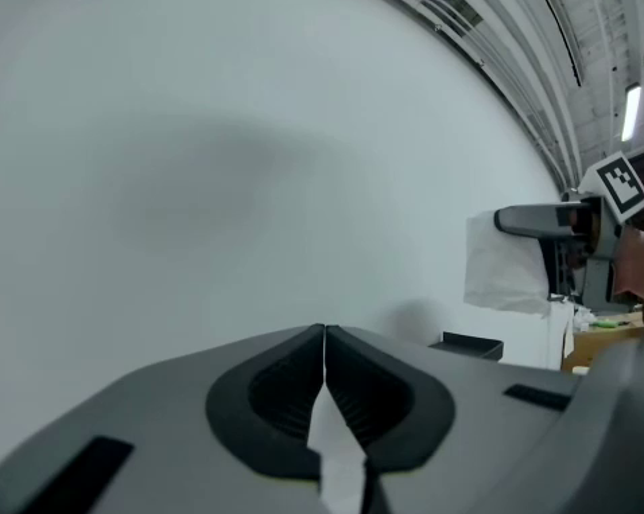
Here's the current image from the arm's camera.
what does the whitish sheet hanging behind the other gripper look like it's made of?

it looks like thin paper or plastic.

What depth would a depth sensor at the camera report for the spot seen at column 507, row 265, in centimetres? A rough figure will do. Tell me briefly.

18 centimeters.

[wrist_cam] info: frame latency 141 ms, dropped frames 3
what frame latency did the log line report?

the log reported a frame latency of 141 ms.

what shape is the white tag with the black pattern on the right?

it's a square, tilted on its corner a bit.

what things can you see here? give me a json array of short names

["gripper fingers", "white wall", "second robot gripper", "black and white marker tag", "whitish sheet", "black tray", "ceiling light", "ceiling pipes"]

